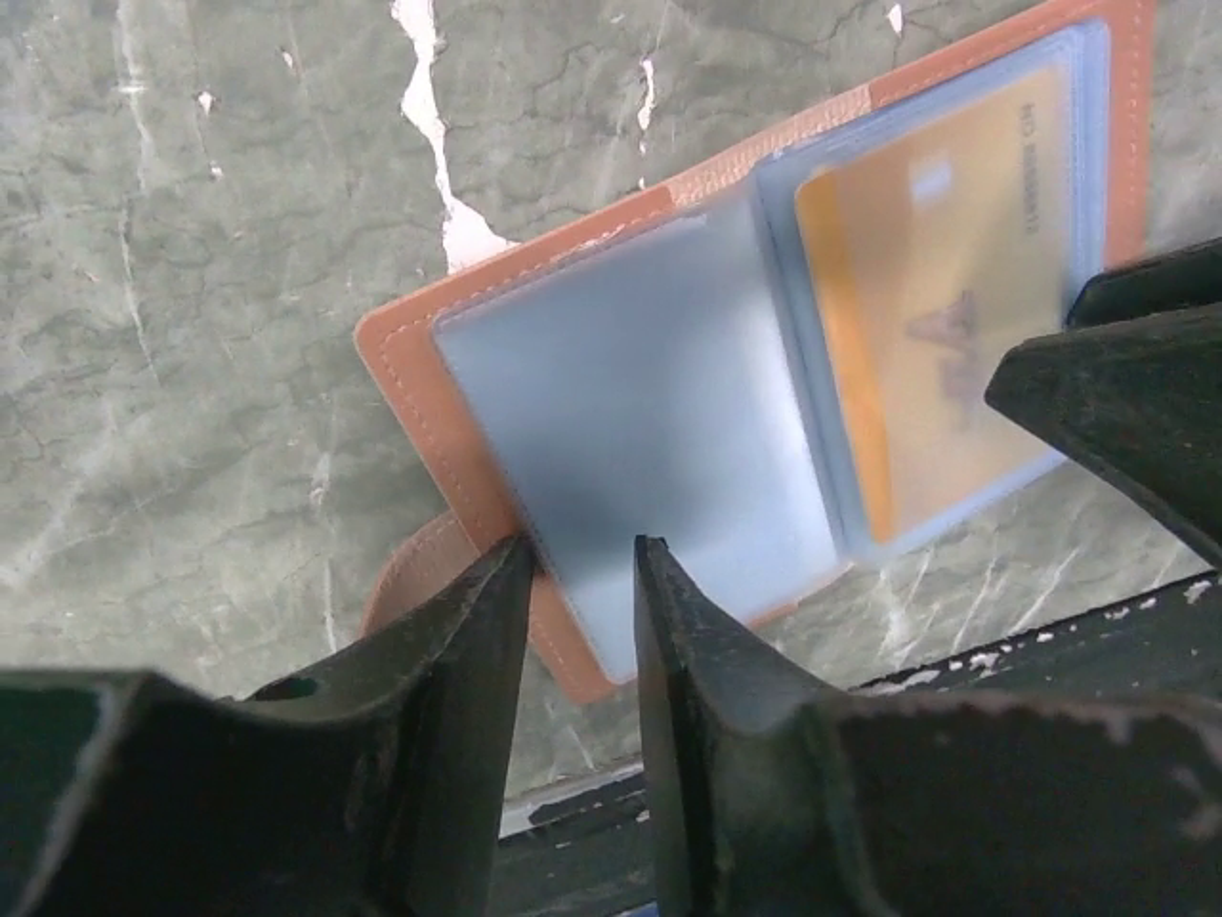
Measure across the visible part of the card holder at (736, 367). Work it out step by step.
True span ≈ 16.2 cm
Edges: (457, 517), (1143, 199)
Span in pixels = sqrt((1143 - 457)^2 + (517 - 199)^2) = 756 px
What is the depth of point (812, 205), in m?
0.136
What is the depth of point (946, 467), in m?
0.169
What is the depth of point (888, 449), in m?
0.162
